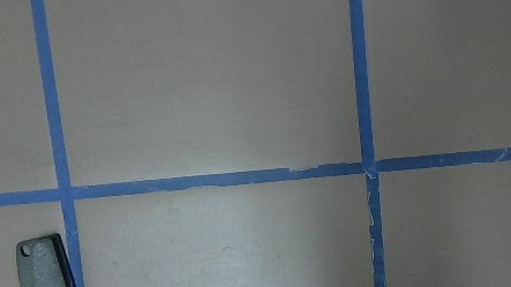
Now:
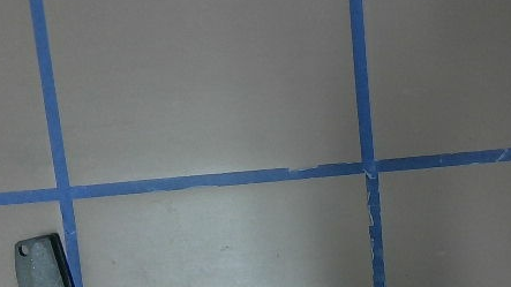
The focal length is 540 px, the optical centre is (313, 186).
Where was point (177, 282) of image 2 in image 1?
[178, 283]
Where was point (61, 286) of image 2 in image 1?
[63, 286]
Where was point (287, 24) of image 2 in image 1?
[287, 25]
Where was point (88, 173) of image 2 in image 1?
[89, 173]
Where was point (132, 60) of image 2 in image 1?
[132, 61]
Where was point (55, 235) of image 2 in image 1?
[57, 236]
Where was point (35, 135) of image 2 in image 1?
[36, 136]
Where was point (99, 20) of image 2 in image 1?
[100, 21]
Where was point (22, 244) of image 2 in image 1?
[24, 245]
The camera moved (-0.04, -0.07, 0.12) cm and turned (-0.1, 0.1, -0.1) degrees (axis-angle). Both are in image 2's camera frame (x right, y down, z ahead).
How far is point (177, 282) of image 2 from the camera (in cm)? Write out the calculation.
Same point in image 1: (178, 283)
Lens distortion: small
With the camera's turn undone = (178, 283) rotated by (0.1, -0.1, 0.1) degrees = (177, 282)
Disparity in x = 177 − 177 = 0 px, too small to triangulate
Depth by eye ≈ 44.0 cm
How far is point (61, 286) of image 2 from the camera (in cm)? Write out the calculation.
Same point in image 1: (63, 286)
Lens distortion: small
With the camera's turn undone = (63, 286) rotated by (0.1, -0.1, 0.1) degrees = (62, 285)
Disparity in x = 62 − 61 = 1 px, too small to triangulate
Depth by eye ≈ 43.3 cm
